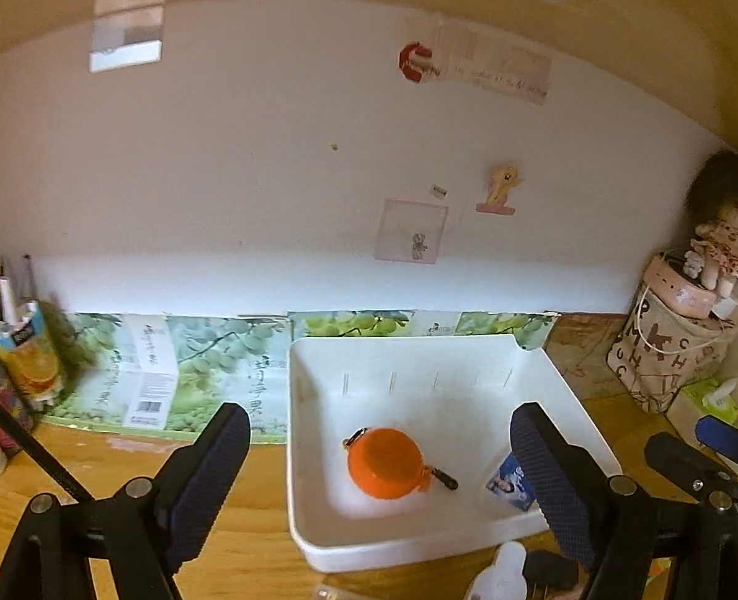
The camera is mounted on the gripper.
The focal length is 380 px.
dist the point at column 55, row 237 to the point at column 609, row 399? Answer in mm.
798
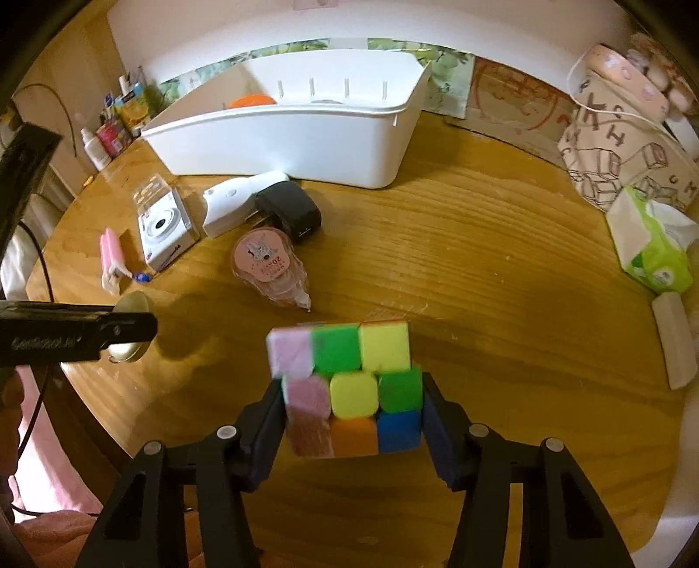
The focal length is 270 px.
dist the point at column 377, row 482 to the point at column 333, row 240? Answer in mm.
173
